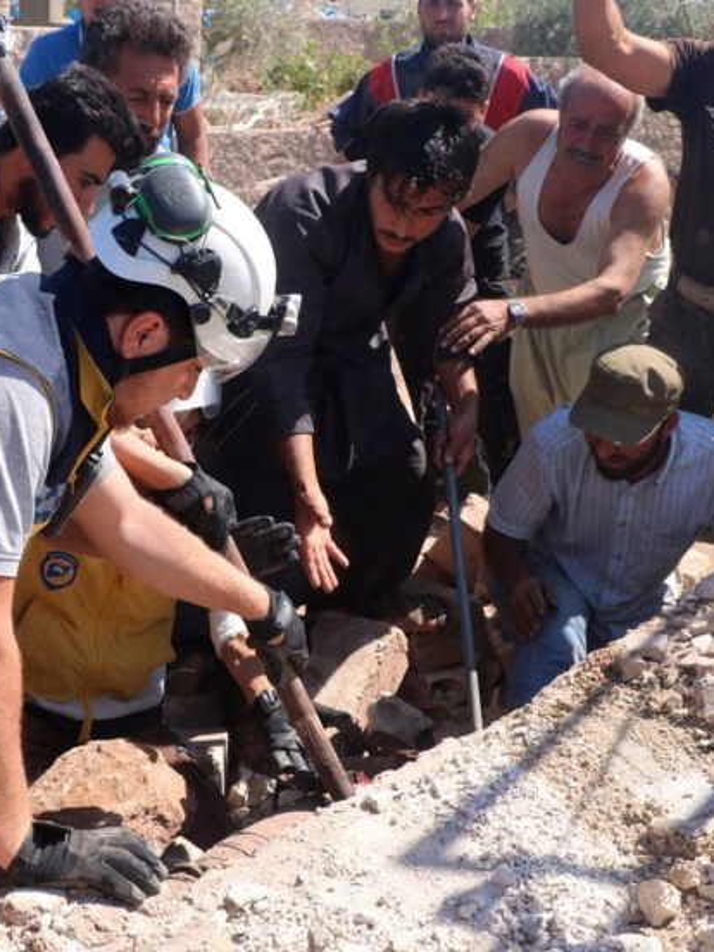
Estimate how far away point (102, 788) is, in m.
3.512
